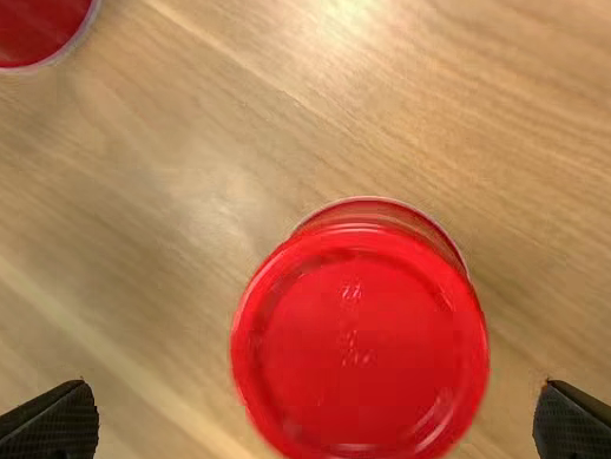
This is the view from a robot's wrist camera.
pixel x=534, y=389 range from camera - 21 cm
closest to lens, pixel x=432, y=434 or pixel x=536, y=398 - pixel x=432, y=434
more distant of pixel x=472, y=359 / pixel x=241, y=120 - pixel x=241, y=120
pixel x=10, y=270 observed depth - 25 cm
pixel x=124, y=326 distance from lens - 24 cm
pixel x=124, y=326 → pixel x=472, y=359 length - 19 cm
